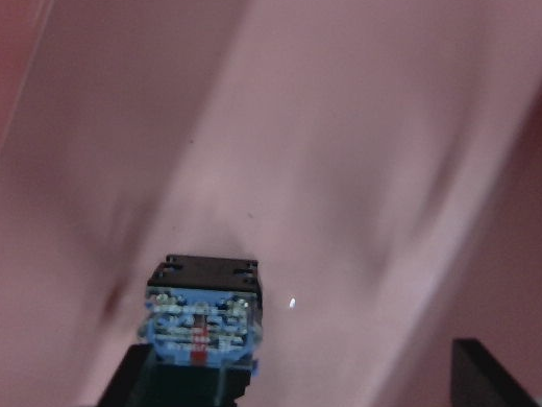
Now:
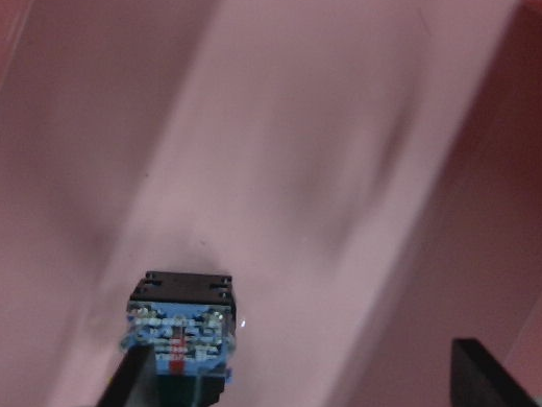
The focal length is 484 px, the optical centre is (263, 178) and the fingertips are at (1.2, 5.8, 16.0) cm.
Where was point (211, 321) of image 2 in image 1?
[235, 310]
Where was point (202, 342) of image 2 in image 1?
[226, 332]
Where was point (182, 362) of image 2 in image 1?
[205, 353]
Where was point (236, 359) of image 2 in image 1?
[262, 350]
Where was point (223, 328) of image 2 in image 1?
[248, 317]
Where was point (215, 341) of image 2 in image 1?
[240, 331]
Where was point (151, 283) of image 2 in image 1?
[171, 267]
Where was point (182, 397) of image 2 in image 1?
[205, 390]
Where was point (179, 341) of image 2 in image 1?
[201, 331]
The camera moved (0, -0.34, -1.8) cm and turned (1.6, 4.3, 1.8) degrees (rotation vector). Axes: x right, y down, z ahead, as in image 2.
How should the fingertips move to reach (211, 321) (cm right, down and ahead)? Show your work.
Match in image 1: (235, 310)
Lens distortion: small
Corrected for the turn = (235, 310) rotated by (-1.6, -4.3, -1.8) degrees = (202, 327)
Shift in x = 202 − 211 = -9 px, too small to triangulate
Depth ≈ 15.4 cm
Right of the camera = (x − centre x) × depth / focal length = (211 − 263) × 15.4 / 484 = -1.7 cm
Down from the camera = (y − centre y) × depth / focal length = (321 − 178) × 15.4 / 484 = 4.6 cm
From the fingertips = (right, down, depth) − fingertips = (-1.7, 4.6, 15.4) − (1.2, 5.8, 16.0) = (-2.9, -1.2, -0.6) cm
Between the fingers? maybe
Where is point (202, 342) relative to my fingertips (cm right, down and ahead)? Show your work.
Match in image 1: (226, 332)
Lens distortion: small
Corrected for the turn = (226, 332) rotated by (-1.6, -4.3, -1.8) degrees = (194, 350)
Shift in x = 194 − 202 = -8 px, too small to triangulate
Depth ≈ 15.6 cm
Right of the camera = (x − centre x) × depth / focal length = (202 − 263) × 15.6 / 484 = -2.0 cm
Down from the camera = (y − centre y) × depth / focal length = (342 − 178) × 15.6 / 484 = 5.3 cm
From the fingertips = (right, down, depth) − fingertips = (-2.0, 5.3, 15.6) − (1.2, 5.8, 16.0) = (-3.2, -0.5, -0.4) cm
Between the fingers? maybe
